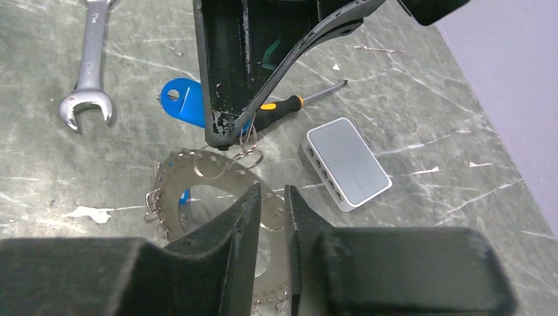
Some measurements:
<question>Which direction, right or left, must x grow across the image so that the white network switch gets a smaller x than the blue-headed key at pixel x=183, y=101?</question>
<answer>left</answer>
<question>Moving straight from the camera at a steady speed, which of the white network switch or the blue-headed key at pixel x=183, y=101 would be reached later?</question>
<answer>the white network switch</answer>
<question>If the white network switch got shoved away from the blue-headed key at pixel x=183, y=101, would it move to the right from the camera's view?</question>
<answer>yes</answer>
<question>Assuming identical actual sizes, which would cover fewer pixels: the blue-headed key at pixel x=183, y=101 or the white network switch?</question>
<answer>the white network switch</answer>
